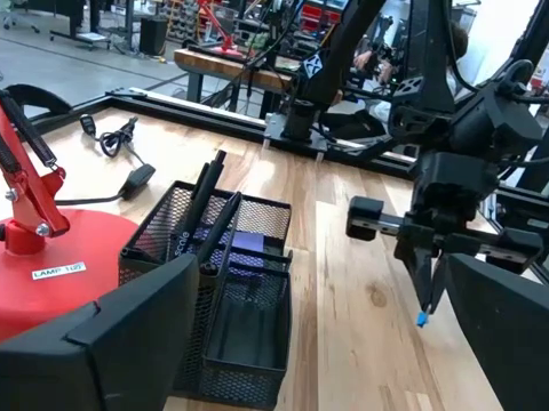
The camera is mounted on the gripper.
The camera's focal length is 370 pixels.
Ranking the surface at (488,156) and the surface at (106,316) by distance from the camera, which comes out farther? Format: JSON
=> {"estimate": "surface at (488,156)"}
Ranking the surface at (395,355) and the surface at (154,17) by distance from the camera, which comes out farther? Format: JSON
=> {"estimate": "surface at (154,17)"}
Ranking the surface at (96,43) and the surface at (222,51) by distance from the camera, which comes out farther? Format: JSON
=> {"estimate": "surface at (96,43)"}
